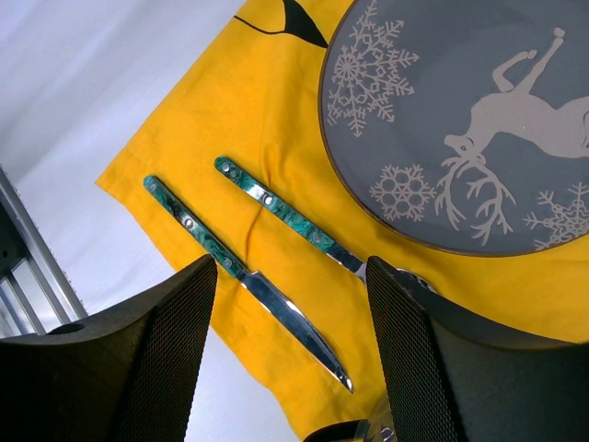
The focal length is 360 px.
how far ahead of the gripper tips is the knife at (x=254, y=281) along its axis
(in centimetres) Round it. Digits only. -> 6
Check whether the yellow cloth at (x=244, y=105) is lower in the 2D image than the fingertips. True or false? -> false
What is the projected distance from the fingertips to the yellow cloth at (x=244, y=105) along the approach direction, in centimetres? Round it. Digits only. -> 17
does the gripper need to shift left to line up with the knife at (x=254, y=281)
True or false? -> true
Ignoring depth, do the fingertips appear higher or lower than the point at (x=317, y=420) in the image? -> higher
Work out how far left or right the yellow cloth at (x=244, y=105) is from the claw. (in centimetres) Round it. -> left 4
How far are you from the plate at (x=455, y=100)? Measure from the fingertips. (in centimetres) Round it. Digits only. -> 18
